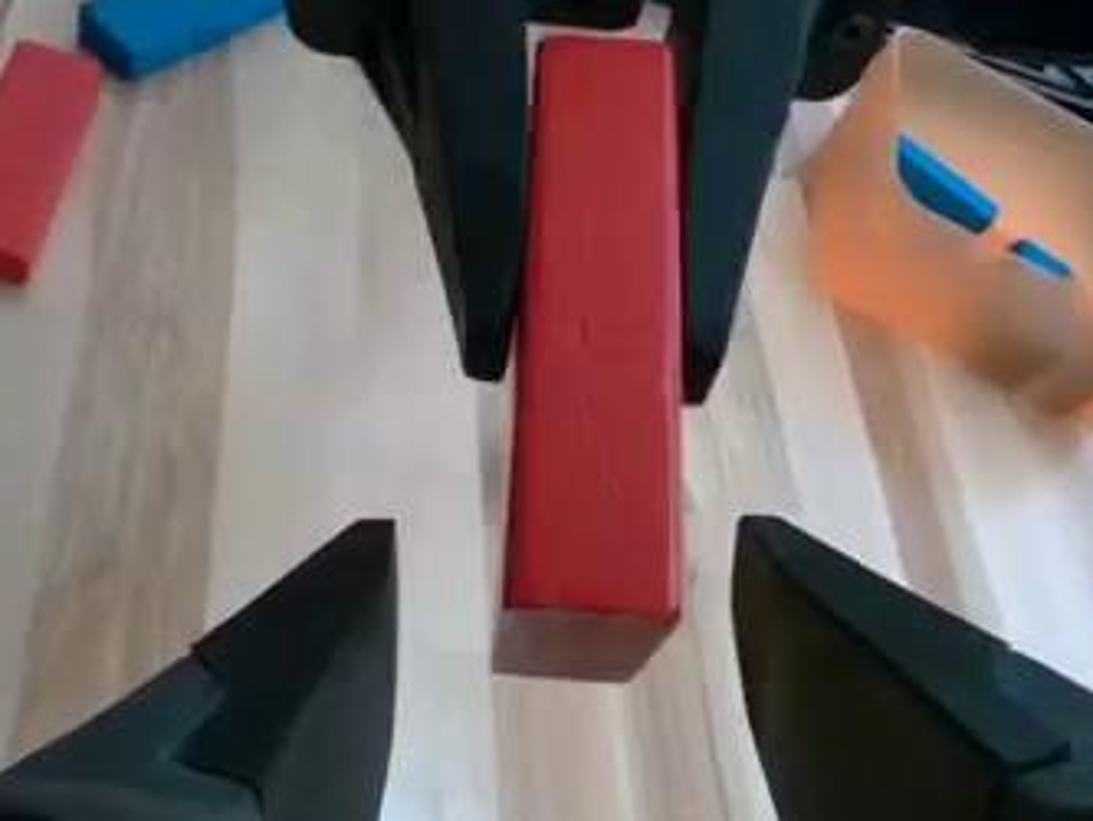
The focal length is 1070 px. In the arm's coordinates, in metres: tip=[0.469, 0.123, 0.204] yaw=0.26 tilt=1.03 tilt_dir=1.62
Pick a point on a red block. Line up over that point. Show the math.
Red block: pixel (589, 609)
Where the gripper would land: (558, 571)
Error right in the picture: about -0.006 m (measured parallel to the ground, though from here the point appears right of the landing spot)
Error up in the picture: about -0.013 m
Picture right, in the arm's axes = (cos(yaw), sin(yaw)) = (cos(0.26), sin(0.26)) = (0.966, 0.257)
Picture up, in the arm's axes = (-sin(yaw), cos(yaw)) = (-0.257, 0.966)
Move = error right * picture right + error up * picture up = -0.006 * (0.966, 0.257) + (-0.013) * (-0.257, 0.966) = (-0.002, -0.014) m
Goal = tip + move = (0.469, 0.123) + (-0.002, -0.014) = (0.467, 0.109) m
Distance to move = sqrt((-0.002)^2 + (-0.014)^2) = 0.014 m
Already lined up (within 0.02 m)? 0.014 < 0.02, so yes
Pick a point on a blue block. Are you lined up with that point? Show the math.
Blue block: pixel (188, 8)
Where the gripper would land: (558, 571)
Error right in the picture: about -0.060 m
Error up in the picture: about 0.307 m
Picture right, in the arm's axes = (cos(yaw), sin(yaw)) = (cos(0.26), sin(0.26)) = (0.966, 0.257)
Picture up, in the arm's axes = (-sin(yaw), cos(yaw)) = (-0.257, 0.966)
Move = error right * picture right + error up * picture up = -0.060 * (0.966, 0.257) + 0.307 * (-0.257, 0.966) = (-0.137, 0.281) m
Goal = tip + move = (0.469, 0.123) + (-0.137, 0.281) = (0.332, 0.404) m
Distance to move = sqrt((-0.137)^2 + 0.281^2) = 0.313 m
Lined up (within 0.02 m)? 0.313 >= 0.02, so no
